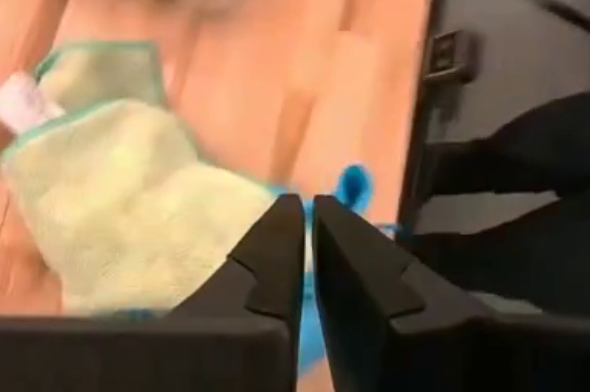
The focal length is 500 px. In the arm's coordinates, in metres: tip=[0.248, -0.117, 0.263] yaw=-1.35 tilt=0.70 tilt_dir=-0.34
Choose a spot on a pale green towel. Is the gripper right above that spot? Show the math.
Pale green towel: at (116, 199)
Where the gripper would land: (139, 239)
Gap right in the picture ≈ -0.013 m
Gap up in the picture ≈ 0.024 m
Picture right, in the arm's axes = (cos(yaw), sin(yaw)) = (cos(-1.35), sin(-1.35)) = (0.219, -0.976)
Picture up, in the arm's axes = (-sin(yaw), cos(yaw)) = (0.976, 0.219)
Move = gap right × picture right + gap up × picture up = -0.013 × (0.219, -0.976) + 0.024 × (0.976, 0.219) = (0.021, 0.018) m
Target = tip + move = (0.248, -0.117) + (0.021, 0.018) = (0.269, -0.099) m
Length of the move = √(0.021² + 0.018²) = 0.028 m
Lined up (within 0.02 m)? 0.028 ≥ 0.02, so no
